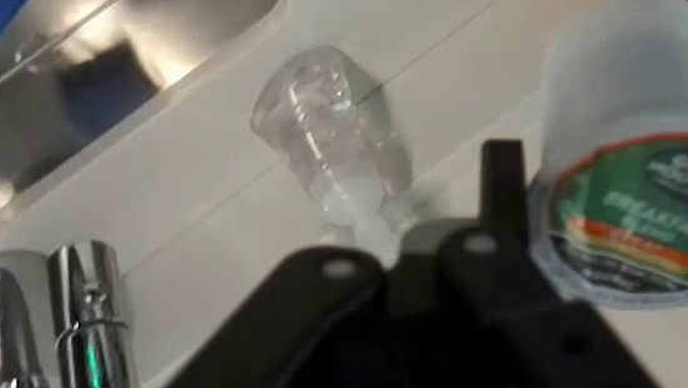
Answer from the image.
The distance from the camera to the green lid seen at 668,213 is 14 cm.
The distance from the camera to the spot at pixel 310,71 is 67 cm.
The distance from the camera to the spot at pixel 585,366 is 9 cm.
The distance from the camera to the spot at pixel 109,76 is 79 cm.
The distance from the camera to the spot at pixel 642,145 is 14 cm.
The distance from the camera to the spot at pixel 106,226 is 71 cm.
